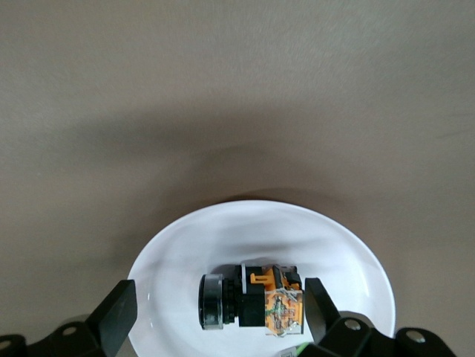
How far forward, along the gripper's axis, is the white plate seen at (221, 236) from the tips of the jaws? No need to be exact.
around 3 centimetres
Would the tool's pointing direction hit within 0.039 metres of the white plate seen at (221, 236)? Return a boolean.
true
